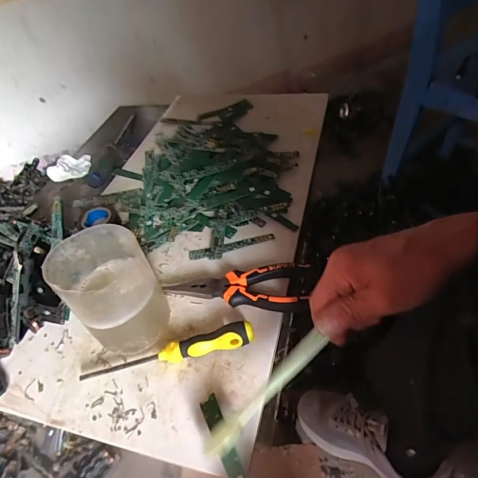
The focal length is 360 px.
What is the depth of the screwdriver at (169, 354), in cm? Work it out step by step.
Edge pixels: (79, 380), (250, 324)
Real size across the view ≈ 16.2 cm
Size in the image = √((250 − 79)² + (380 − 324)²) = 180 px
Depth = focal length × real size ÷ size in the image = 360 × 16.2 ÷ 180 = 32.4 cm
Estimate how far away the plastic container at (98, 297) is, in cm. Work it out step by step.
Edge pixels: (65, 239), (156, 344)
Real size across the view ≈ 12.3 cm
Size in the image = √((156 − 65)² + (344 − 239)²) = 139 px
Depth = focal length × real size ÷ size in the image = 360 × 12.3 ÷ 139 = 31.9 cm
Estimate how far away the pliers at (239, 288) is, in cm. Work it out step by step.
Edge pixels: (171, 294), (303, 294)
Real size across the view ≈ 13.4 cm
Size in the image = 303 − 171 = 132 px
Depth = focal length × real size ÷ size in the image = 360 × 13.4 ÷ 132 = 36.5 cm
